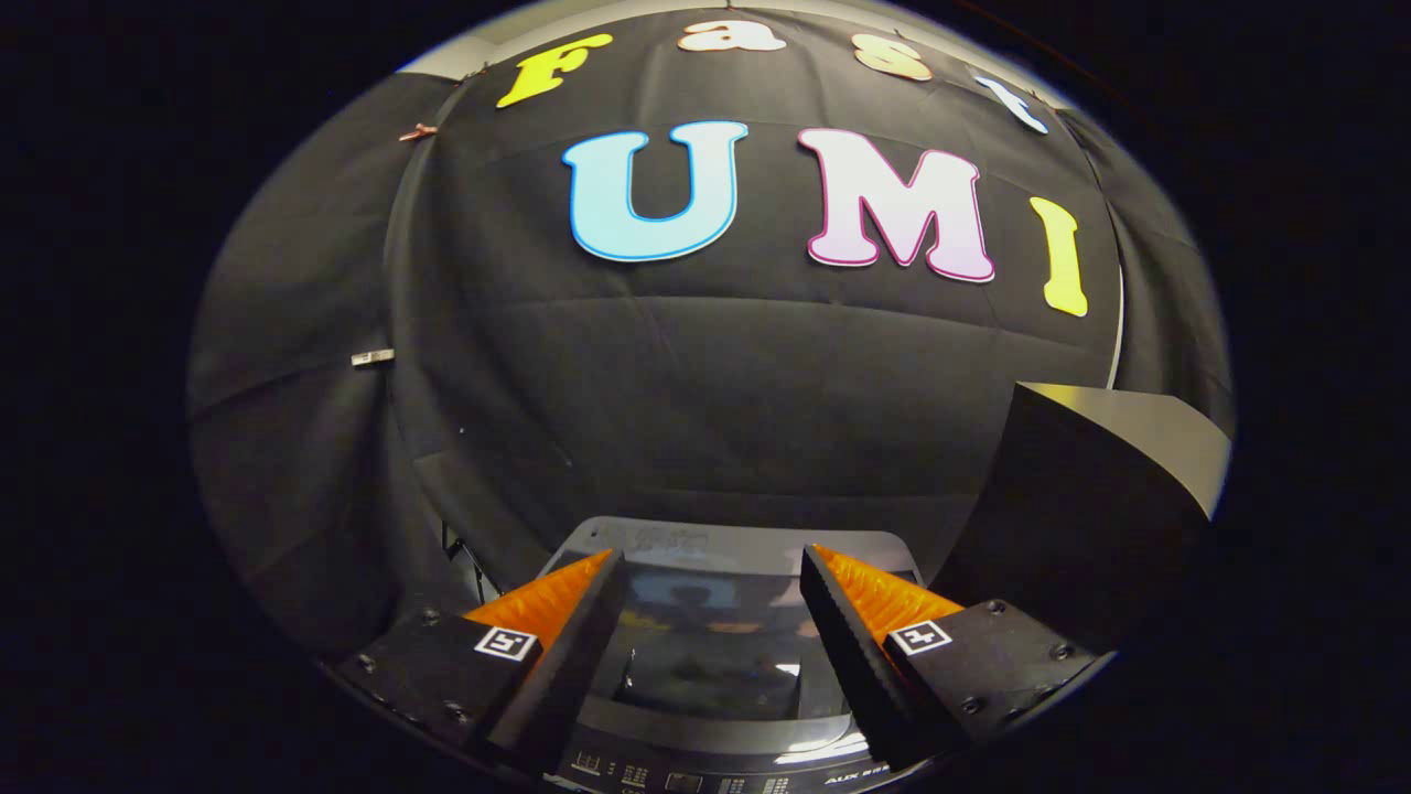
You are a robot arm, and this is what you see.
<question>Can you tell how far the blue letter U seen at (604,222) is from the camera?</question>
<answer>Around 0.499 meters</answer>
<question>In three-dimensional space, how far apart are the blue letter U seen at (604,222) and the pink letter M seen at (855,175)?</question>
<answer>Around 0.429 meters</answer>
